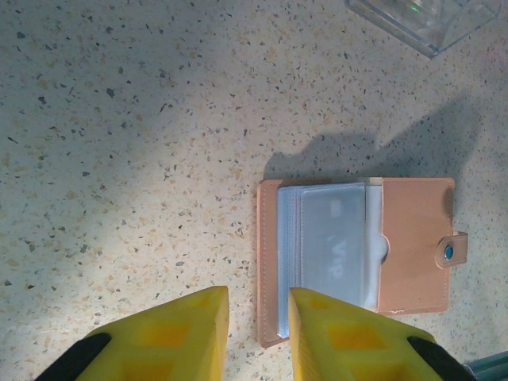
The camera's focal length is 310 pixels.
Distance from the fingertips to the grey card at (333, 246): 0.118 m.
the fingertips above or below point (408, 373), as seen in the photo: Above.
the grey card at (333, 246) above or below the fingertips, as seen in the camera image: Above.
